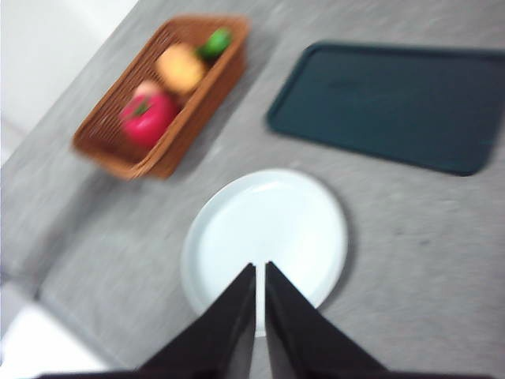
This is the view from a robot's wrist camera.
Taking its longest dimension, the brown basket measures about 0.283 m.
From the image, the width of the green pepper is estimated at 0.028 m.
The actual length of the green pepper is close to 0.056 m.
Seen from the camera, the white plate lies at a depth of 0.397 m.
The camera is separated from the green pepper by 0.508 m.
